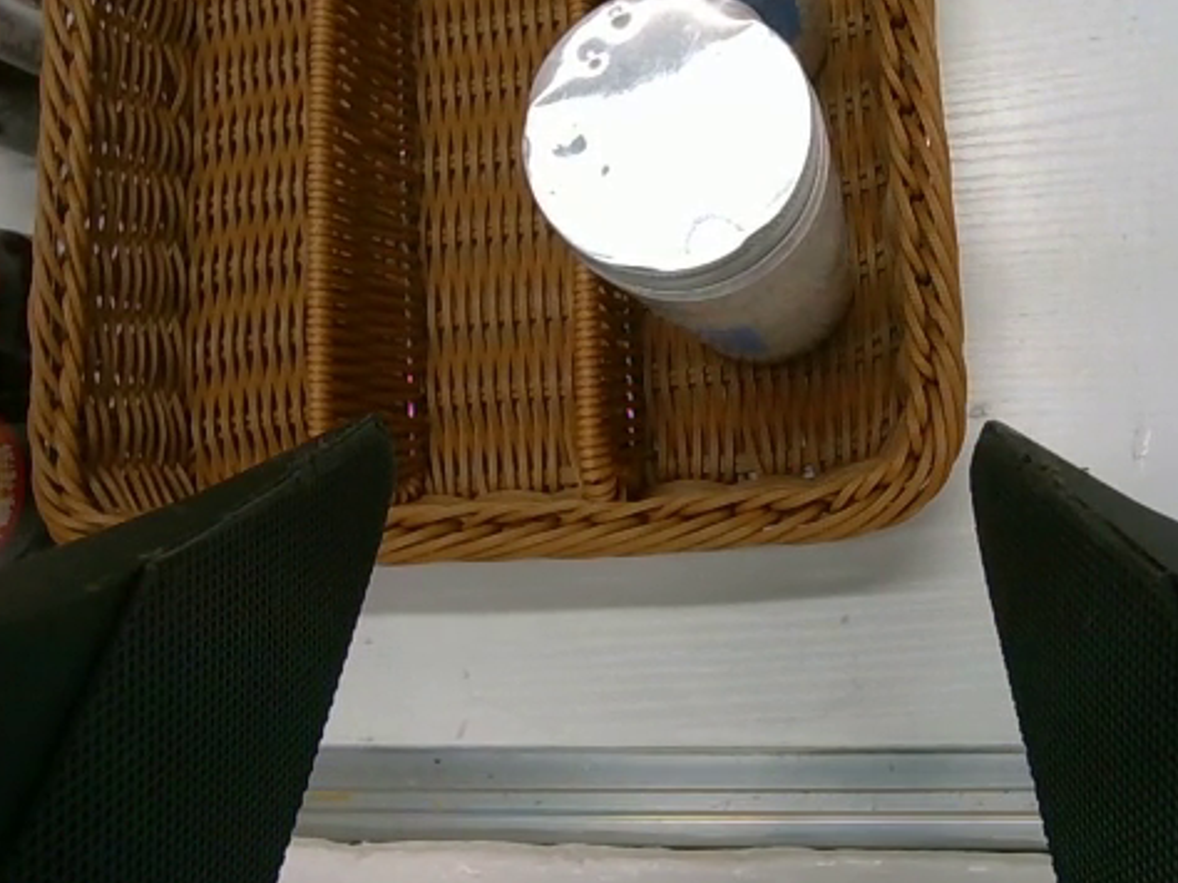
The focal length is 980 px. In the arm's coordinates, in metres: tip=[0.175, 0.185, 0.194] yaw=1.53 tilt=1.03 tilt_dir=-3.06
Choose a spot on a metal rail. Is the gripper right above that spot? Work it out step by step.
Metal rail: pixel (672, 799)
Spot straight below the gripper: (807, 458)
Offset right in the image ≈ -0.045 m
Offset up in the image ≈ -0.114 m
Image right, in the arm's axes = (cos(yaw), sin(yaw)) = (cos(1.53), sin(1.53)) = (0.041, 0.999)
Image up, in the arm's axes = (-sin(yaw), cos(yaw)) = (-0.999, 0.041)
Move = offset right × image right + offset up × image up = -0.045 × (0.041, 0.999) + (-0.114) × (-0.999, 0.041) = (0.112, -0.050) m
Target = tip + move = (0.175, 0.185) + (0.112, -0.050) = (0.287, 0.135) m
Distance to move = √(0.112² + (-0.050)²) = 0.123 m
Lined up (within 0.02 m)? 0.123 ≥ 0.02, so no
